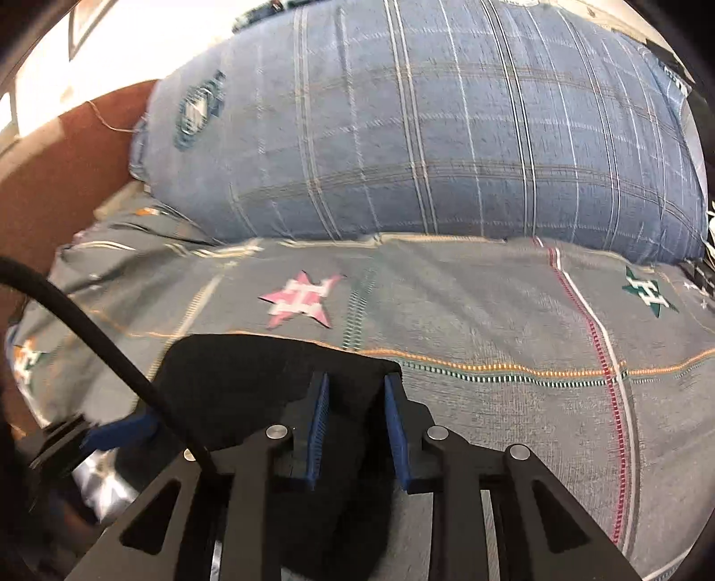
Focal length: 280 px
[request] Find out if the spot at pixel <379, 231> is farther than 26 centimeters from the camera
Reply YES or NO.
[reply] YES
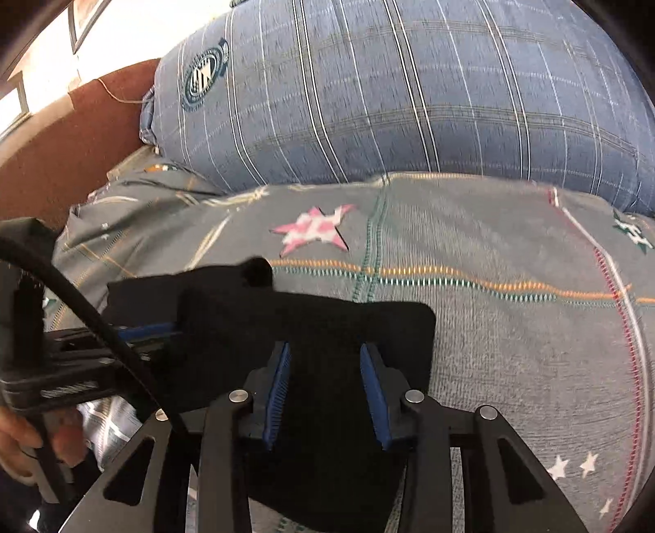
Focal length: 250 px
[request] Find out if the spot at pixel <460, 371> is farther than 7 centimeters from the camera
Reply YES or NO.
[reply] YES
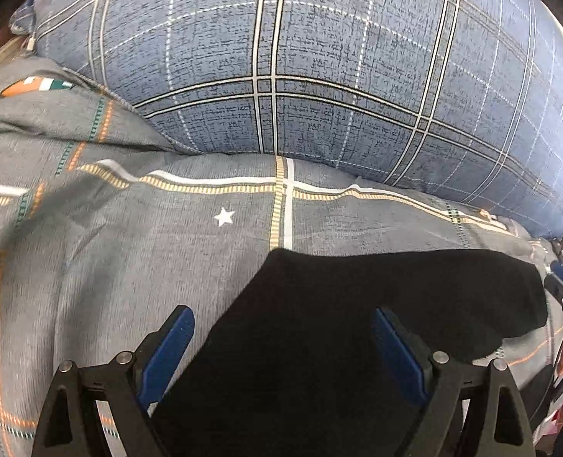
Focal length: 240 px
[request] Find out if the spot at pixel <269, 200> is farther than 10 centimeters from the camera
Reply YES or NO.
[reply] YES
